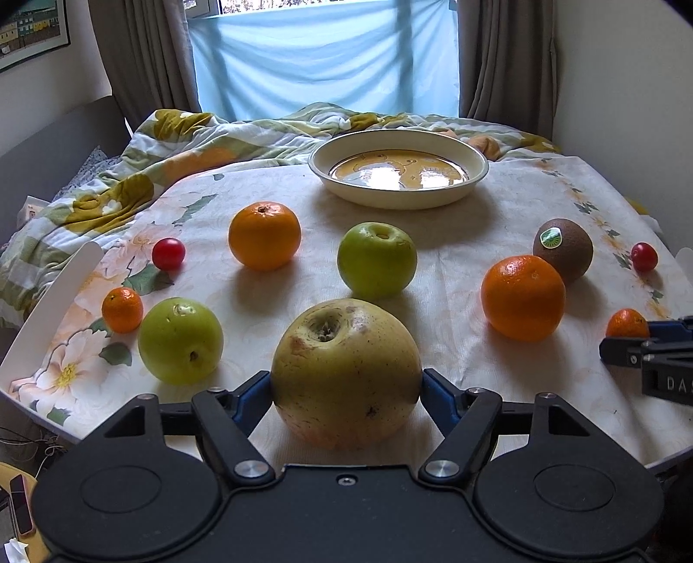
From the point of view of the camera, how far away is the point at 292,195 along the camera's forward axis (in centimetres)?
32.8

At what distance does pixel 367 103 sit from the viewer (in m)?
1.302

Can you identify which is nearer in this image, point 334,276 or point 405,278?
point 405,278

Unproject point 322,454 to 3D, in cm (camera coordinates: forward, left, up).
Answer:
(14.4, 1.2, -7.3)

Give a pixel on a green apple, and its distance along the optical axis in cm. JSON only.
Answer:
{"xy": [181, 341], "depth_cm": 15.2}

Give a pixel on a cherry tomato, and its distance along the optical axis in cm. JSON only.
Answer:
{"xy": [168, 253], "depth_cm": 24.6}

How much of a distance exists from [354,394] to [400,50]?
155.1cm

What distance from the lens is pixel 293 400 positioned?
4.66 inches

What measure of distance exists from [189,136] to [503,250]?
3.388 ft

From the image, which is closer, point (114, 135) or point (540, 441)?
point (540, 441)

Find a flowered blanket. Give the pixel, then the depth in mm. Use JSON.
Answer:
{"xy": [130, 182], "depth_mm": 772}

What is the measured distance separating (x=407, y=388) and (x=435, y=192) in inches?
7.36

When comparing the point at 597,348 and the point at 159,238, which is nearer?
the point at 597,348

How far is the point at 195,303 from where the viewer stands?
0.560 ft

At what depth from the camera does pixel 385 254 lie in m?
0.187

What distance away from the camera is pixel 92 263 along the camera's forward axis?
25.7 cm

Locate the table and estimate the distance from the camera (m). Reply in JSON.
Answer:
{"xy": [477, 243], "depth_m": 0.249}

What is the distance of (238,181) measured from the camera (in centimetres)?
37.5

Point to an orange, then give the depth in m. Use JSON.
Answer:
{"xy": [264, 236], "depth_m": 0.217}

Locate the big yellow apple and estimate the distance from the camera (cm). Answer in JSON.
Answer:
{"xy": [345, 375], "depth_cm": 11.3}

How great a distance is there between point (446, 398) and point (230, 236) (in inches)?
7.44

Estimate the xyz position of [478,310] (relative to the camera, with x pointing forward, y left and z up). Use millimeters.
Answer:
(200, -86, -5)

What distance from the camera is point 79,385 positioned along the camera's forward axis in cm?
17.5
